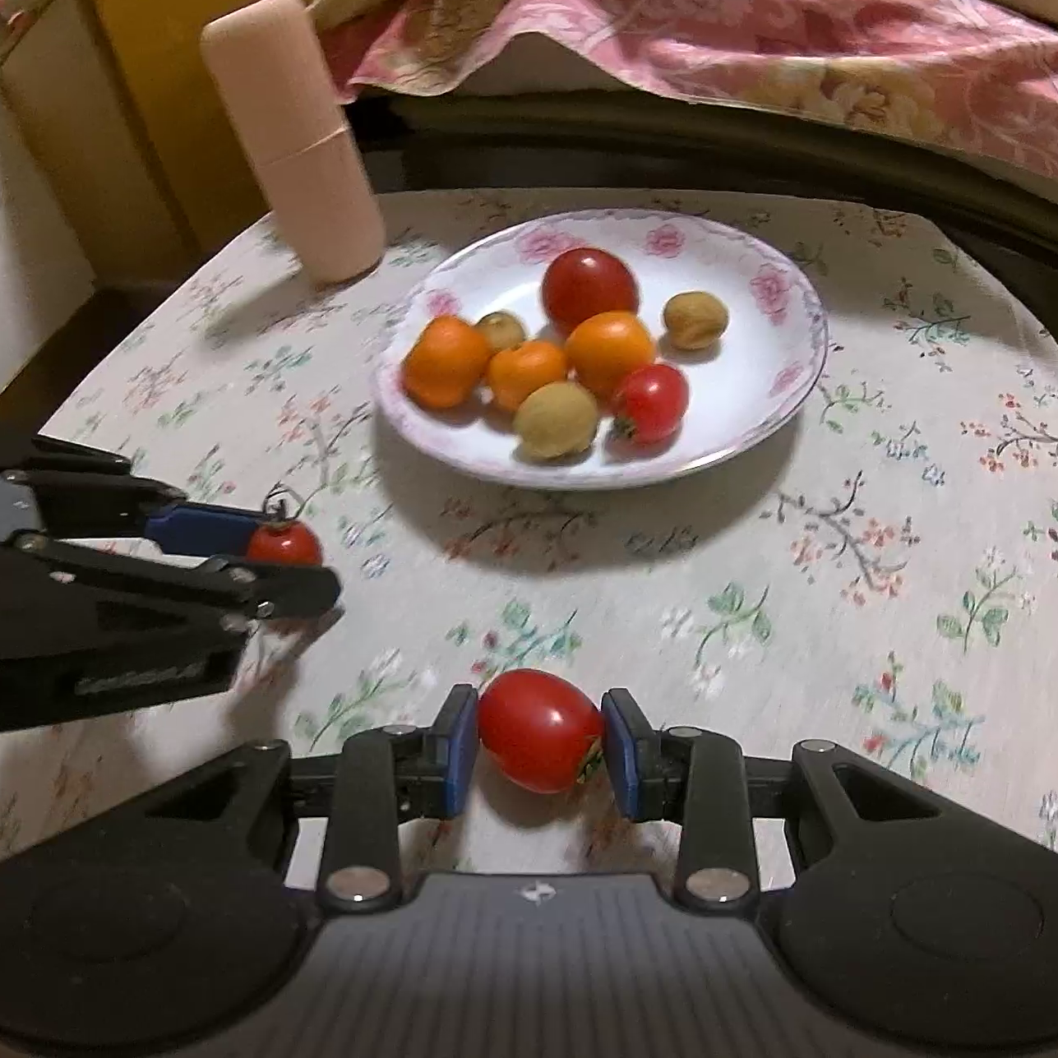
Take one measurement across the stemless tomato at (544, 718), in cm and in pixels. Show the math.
Real size ≈ 2.6 cm
Edge pixels: (510, 781), (565, 681)
Apparent size = sqrt((565 - 510)^2 + (781 - 681)^2) = 114 px
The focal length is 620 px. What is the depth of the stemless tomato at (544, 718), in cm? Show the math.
Distance = focal length * real size / apparent size = 620 * 2.6 / 114 = 14.1 cm
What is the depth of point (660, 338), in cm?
25.2
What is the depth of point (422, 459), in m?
0.245
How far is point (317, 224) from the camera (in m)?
0.301
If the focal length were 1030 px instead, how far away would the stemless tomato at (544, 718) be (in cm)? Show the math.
Distance = focal length * real size / apparent size = 1030 * 2.6 / 114 = 23.5 cm
